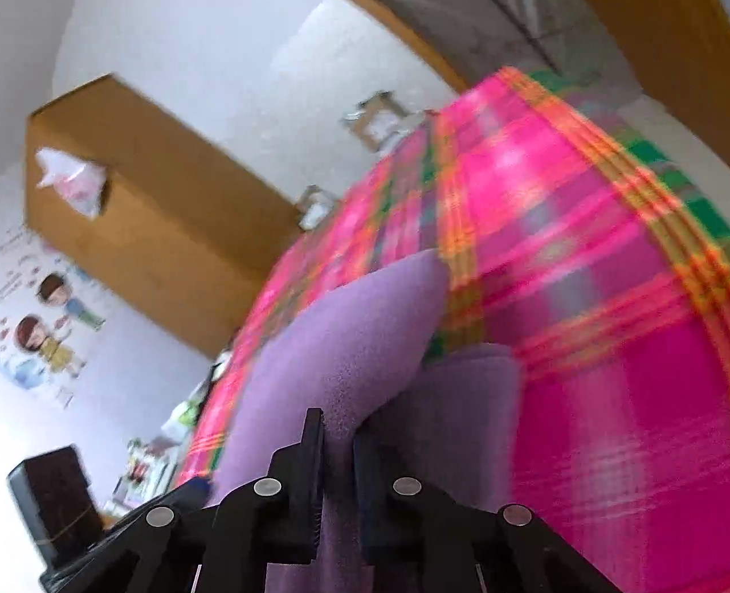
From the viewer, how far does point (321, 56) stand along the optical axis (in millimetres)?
1179

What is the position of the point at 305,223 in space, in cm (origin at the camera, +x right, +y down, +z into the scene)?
(-28.5, -35.6, 166.6)

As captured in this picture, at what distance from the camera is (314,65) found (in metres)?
1.21

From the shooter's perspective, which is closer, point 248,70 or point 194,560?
point 194,560

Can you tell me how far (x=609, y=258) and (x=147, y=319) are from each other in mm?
2077

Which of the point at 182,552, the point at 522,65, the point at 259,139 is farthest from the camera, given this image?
the point at 259,139

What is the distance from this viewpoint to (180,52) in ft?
3.86

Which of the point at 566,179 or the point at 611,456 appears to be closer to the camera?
the point at 611,456

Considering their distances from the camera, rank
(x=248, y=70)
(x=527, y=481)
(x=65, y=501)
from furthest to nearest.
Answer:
(x=248, y=70), (x=65, y=501), (x=527, y=481)

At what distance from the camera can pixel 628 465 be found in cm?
9.4

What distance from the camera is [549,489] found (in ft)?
0.38

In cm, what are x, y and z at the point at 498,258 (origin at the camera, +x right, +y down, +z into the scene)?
(9.3, -2.7, 23.2)

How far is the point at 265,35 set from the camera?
112.3 cm

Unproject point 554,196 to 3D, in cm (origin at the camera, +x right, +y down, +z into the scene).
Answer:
(13.6, -7.4, 22.0)

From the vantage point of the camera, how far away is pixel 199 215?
4.230 feet

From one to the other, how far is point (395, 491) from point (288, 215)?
1693mm

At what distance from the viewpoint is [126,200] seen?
3.708 feet

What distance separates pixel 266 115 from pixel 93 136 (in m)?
0.79

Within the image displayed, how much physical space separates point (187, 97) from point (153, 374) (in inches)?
56.95

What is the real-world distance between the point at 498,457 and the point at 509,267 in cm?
12.9

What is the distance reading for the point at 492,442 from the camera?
13.6cm

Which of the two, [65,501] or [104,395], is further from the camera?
[104,395]

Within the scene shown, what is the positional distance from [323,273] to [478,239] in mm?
298
